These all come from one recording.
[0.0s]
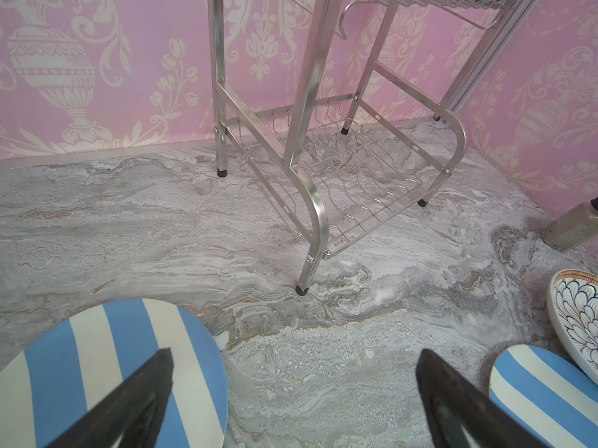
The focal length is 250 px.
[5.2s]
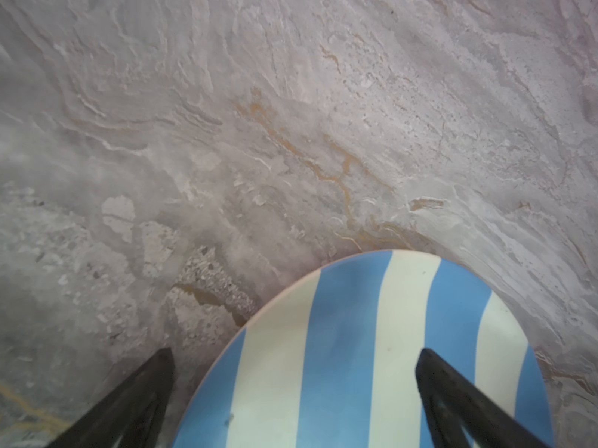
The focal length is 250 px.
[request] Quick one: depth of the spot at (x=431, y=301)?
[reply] 13.2 centimeters
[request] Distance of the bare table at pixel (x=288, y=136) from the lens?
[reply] 12.0 centimeters
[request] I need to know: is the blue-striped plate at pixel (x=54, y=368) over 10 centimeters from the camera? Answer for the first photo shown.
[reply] yes
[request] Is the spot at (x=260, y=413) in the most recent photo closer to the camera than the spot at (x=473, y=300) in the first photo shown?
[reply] yes
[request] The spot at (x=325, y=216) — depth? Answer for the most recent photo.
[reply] 12.3 centimeters
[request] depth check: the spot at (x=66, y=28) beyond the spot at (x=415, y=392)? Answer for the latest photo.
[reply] no
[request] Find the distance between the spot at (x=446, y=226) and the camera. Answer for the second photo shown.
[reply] 14.6 centimeters
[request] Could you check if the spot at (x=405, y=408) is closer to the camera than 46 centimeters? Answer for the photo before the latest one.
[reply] yes
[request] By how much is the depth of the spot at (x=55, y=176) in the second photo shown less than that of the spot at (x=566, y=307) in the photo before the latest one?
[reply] 32.5 centimeters
